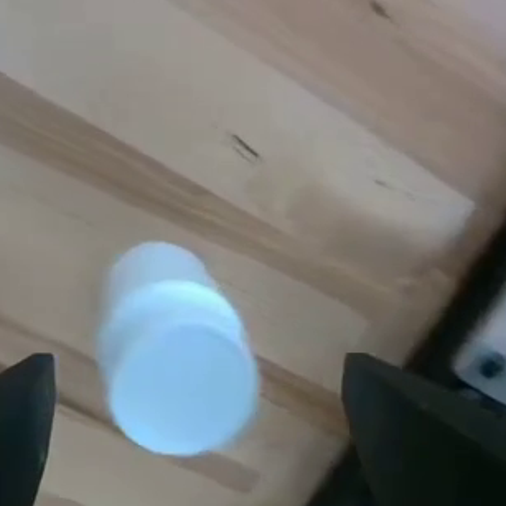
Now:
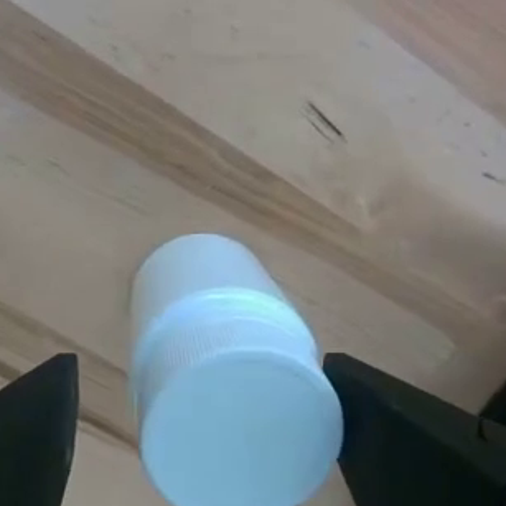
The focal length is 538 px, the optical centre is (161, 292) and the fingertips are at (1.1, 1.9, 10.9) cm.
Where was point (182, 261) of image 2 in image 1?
[137, 265]
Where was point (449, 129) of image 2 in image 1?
[344, 148]
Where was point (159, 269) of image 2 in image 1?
[120, 274]
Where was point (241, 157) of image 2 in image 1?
[181, 179]
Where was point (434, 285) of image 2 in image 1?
[344, 273]
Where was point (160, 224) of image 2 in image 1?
[120, 237]
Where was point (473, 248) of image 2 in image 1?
[372, 241]
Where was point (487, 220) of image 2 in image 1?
[380, 218]
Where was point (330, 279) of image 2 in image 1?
[259, 272]
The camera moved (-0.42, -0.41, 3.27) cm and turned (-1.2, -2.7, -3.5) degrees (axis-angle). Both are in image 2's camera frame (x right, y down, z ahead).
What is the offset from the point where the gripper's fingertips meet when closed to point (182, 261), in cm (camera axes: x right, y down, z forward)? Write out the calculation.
In image 1: (137, 265)
Lens distortion: small
With the camera's turn undone = (137, 265) rotated by (1.2, 2.7, 3.5) degrees = (164, 253)
Disparity in x = 164 - 182 = -18 px
Pixels from centre = 164 - 161 = 3 px
Depth = (focal length * move right - pixels from centre * move ahead) / disparity = (538 * (-0.42) - 3 * 3.27) / (-18) = (-225.96 - 9.81) / (-18) = -235.77 / (-18) = 13.1 cm
Right of the camera = (x - centre x) * depth / focal length = (182 - 161) * 13.1 / 538 = 0.5 cm
Down from the camera = (y - centre y) * depth / focal length = (261 - 292) * 13.1 / 538 = -0.8 cm
Offset = (right, down, depth) - fingertips = (0.5, -0.8, 13.1) - (1.1, 1.9, 10.9) = (-0.6, -2.7, 2.2) cm
If I closed now, would that point be between the fingertips? no
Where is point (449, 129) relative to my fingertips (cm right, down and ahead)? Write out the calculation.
In image 1: (344, 148)
Lens distortion: small
With the camera's turn undone = (344, 148) rotated by (1.2, 2.7, 3.5) degrees = (383, 146)
Disparity in x = 383 - 449 = -66 px
Pixels from centre = 383 - 161 = 222 px
Depth = (focal length * move right - pixels from centre * move ahead) / disparity = (538 * (-0.42) - 222 * 3.27) / (-66) = (-225.96 - 725.94) / (-66) = -951.9 / (-66) = 14.4 cm
Right of the camera = (x - centre x) * depth / focal length = (449 - 161) * 14.4 / 538 = 7.7 cm
Down from the camera = (y - centre y) * depth / focal length = (129 - 292) * 14.4 / 538 = -4.4 cm
Offset = (right, down, depth) - fingertips = (7.7, -4.4, 14.4) - (1.1, 1.9, 10.9) = (6.6, -6.3, 3.5) cm
If I closed now, would that point be between the fingertips? no
